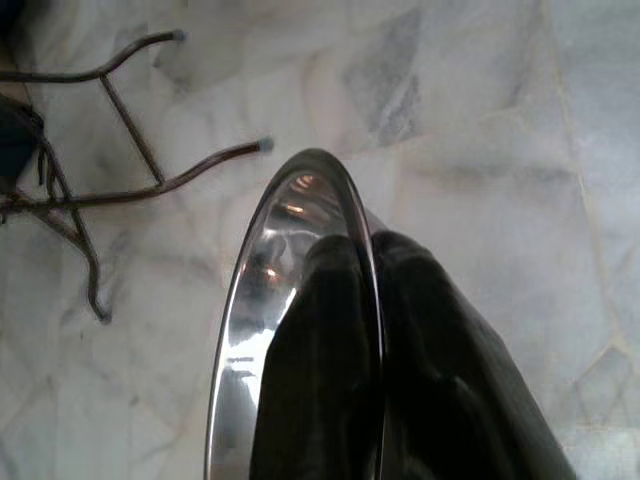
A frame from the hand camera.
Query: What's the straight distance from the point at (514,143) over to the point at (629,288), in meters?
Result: Around 0.279 meters.
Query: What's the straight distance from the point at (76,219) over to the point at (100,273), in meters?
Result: Around 0.387 meters.
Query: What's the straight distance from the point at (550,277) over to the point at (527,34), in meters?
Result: Around 0.426 meters.
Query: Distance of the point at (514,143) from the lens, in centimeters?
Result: Around 67.1 centimeters.
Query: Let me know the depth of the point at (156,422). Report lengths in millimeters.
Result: Around 929 millimeters.
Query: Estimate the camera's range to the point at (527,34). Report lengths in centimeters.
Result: Around 69.3 centimeters.
